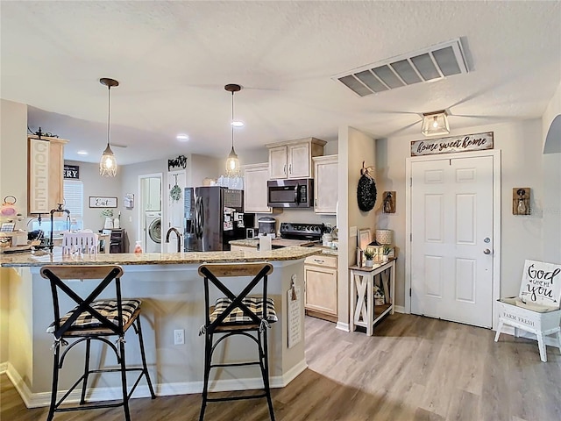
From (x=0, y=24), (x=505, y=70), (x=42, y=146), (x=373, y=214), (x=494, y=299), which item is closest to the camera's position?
(x=0, y=24)

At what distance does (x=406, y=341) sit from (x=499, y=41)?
2.85m

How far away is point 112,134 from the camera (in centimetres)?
407

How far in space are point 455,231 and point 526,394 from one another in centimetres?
190

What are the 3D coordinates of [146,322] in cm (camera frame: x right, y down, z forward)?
(-101, 84, 233)

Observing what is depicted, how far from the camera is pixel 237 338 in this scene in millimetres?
2422

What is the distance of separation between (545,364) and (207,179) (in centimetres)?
519

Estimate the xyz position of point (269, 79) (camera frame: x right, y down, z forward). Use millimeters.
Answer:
(-82, -975, 2295)

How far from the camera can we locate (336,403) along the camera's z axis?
2.29m

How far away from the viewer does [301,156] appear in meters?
4.40

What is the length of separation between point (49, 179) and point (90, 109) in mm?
804

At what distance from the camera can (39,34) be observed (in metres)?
1.69

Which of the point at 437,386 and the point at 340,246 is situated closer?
the point at 437,386

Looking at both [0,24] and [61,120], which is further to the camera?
[61,120]

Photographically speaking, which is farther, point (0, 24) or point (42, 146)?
point (42, 146)

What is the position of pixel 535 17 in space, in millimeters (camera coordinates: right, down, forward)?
(1281, -972, 1551)

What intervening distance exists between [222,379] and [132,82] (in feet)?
7.83

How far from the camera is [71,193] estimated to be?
256 inches

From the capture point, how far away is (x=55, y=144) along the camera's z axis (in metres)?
3.14

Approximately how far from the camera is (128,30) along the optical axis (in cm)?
165

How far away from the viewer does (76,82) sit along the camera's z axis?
2352mm

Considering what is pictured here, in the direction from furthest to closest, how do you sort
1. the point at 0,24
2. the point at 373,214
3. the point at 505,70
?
the point at 373,214 > the point at 505,70 > the point at 0,24

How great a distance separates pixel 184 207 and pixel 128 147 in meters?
1.31
